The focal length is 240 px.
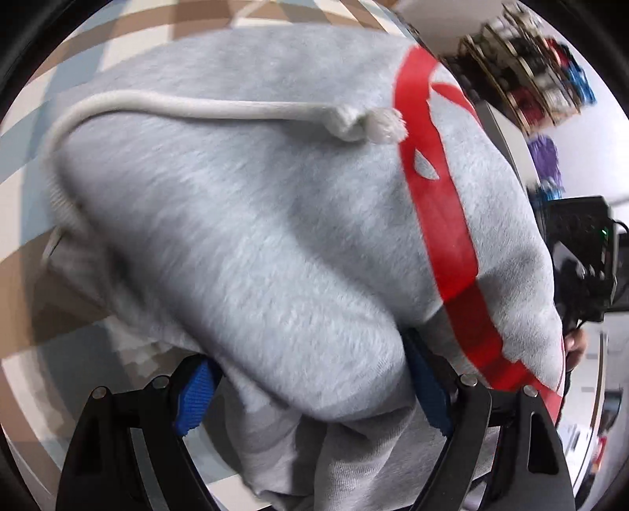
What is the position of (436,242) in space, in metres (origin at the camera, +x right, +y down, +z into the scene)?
(0.051, -0.011, 0.092)

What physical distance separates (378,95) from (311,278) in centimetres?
9.0

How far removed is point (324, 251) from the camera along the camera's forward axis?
85mm

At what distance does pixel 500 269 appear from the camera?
9.3 centimetres

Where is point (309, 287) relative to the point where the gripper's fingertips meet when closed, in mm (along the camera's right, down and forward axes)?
(-1, -29, -51)

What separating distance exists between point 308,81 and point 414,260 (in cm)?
8.9

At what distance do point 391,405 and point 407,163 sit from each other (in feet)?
0.336

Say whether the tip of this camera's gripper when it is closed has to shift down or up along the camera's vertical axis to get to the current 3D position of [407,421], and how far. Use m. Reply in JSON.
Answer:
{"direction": "down", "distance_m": 0.037}

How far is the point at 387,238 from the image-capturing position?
87 millimetres

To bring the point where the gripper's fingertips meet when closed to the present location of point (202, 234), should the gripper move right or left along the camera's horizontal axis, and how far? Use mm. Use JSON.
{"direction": "left", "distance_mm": 33}

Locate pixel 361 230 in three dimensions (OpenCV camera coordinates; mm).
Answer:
(17, -14, 85)

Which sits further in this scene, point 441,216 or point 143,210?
point 441,216

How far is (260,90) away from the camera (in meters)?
0.080

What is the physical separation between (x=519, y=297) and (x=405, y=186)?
0.272ft

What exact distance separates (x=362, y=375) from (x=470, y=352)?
0.209ft

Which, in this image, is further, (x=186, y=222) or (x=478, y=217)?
(x=478, y=217)

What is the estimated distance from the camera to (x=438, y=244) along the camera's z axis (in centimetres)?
9.2

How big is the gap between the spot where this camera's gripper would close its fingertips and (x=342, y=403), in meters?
0.053

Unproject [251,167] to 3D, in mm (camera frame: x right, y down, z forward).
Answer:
(-22, -35, 78)

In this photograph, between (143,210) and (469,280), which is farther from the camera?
(469,280)

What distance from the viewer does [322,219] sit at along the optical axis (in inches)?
3.30

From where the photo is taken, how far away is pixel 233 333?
71mm

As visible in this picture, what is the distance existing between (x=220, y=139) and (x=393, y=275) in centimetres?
8.1

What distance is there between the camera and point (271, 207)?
80mm

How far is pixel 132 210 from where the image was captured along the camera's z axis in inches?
2.42
